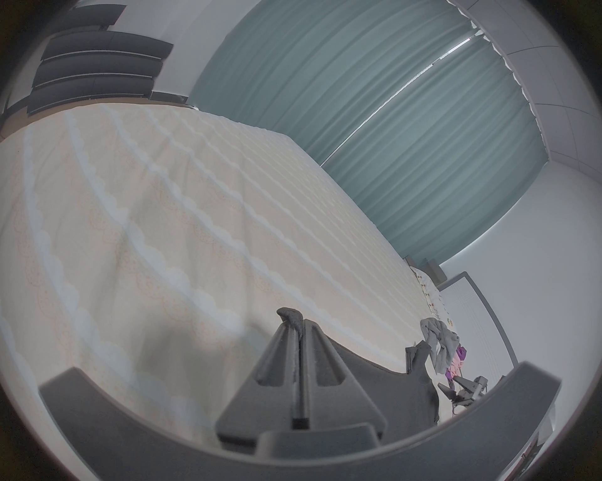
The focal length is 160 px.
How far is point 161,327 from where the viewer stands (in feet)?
0.282

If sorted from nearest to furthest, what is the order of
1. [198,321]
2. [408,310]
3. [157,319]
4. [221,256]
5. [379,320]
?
[157,319], [198,321], [221,256], [379,320], [408,310]

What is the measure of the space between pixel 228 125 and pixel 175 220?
17.20 inches

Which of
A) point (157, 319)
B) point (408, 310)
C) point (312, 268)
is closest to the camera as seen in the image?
point (157, 319)

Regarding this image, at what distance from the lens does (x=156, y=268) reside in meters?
0.106

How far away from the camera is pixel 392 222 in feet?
4.732

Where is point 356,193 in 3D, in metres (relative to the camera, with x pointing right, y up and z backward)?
(0.515, 0.424, -1.382)

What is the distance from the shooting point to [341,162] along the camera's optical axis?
1282 millimetres

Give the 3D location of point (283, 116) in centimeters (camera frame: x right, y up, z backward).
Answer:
(-13.7, 107.8, -119.5)

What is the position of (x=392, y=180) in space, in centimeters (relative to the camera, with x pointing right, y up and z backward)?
(80.7, 53.2, -125.0)

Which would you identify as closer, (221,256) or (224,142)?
(221,256)

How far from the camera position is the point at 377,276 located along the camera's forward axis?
46.9 cm

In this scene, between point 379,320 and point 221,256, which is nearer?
point 221,256

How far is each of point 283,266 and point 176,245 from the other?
0.432 feet

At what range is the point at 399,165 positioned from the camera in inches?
46.12

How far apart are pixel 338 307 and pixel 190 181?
0.285 metres

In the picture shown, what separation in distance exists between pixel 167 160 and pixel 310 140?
1.335 meters

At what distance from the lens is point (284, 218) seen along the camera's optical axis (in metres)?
0.296

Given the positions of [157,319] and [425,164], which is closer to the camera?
[157,319]

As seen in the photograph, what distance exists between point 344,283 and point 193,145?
1.255 feet

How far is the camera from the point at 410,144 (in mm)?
1057

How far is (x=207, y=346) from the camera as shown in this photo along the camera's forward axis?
10.1cm

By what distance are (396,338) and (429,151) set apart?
1.497 metres
